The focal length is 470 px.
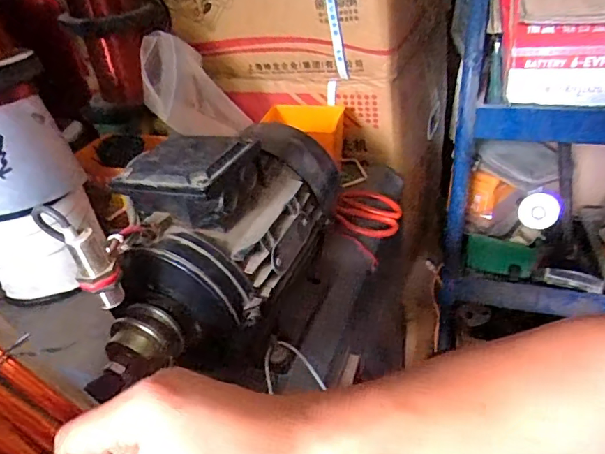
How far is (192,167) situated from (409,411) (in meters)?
0.230

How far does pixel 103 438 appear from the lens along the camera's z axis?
208 mm

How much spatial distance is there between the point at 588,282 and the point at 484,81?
0.321 m

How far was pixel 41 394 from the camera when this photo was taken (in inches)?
10.00

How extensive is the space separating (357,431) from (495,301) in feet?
1.934

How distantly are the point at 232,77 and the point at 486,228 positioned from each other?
0.472m

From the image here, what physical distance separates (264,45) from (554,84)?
0.367 m

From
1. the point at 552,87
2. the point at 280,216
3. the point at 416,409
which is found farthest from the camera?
the point at 552,87

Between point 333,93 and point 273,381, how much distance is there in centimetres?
41.4

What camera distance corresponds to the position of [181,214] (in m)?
0.359

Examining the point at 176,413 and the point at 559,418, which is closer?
the point at 176,413

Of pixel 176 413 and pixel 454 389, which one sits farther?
pixel 454 389

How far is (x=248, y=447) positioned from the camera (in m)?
0.209

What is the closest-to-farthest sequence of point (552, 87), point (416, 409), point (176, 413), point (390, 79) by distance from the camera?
point (176, 413) → point (416, 409) → point (552, 87) → point (390, 79)

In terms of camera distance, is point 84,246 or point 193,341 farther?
point 193,341

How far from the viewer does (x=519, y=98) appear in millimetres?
576

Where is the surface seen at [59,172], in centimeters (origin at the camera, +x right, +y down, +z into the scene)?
(-24.8, -5.5, 48.2)

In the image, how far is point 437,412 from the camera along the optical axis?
24.3cm

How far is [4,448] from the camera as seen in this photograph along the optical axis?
0.230 metres

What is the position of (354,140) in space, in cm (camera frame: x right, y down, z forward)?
(7.6, -12.6, 69.5)

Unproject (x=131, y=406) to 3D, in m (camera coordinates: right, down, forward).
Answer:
(-0.077, 0.080, 0.212)

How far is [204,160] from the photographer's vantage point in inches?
14.49

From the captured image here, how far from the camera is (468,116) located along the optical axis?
629 millimetres
